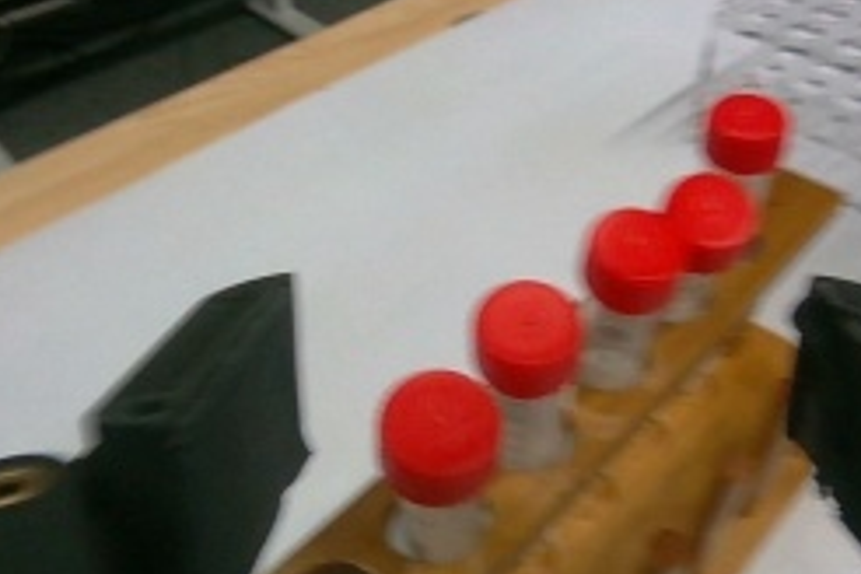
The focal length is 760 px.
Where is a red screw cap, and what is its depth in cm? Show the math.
Position in the image: (442, 418)
Edges: (441, 372), (441, 505)
Apparent span = 505 − 372 = 133 px
Physical span ≈ 2.2 cm
Distance from the camera = focal length × physical span / apparent span = 760 × 2.2 / 133 = 12.6 cm
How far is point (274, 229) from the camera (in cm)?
36.5
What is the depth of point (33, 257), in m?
0.35
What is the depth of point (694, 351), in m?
0.19
